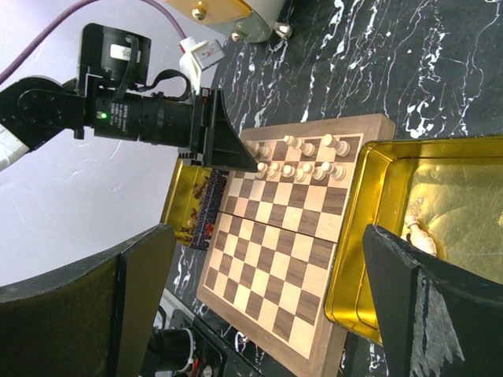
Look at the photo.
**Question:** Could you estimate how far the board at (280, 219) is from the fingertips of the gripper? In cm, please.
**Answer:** About 28.7 centimeters

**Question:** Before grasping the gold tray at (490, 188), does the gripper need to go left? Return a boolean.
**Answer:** False

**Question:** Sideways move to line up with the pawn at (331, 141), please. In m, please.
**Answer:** 0.060 meters to the right

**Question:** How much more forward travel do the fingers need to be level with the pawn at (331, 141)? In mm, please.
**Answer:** About 188 millimeters

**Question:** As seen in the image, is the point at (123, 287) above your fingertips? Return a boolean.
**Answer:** False

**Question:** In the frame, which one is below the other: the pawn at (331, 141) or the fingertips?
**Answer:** The fingertips

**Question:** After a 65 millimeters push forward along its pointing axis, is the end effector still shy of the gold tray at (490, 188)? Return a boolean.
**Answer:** True

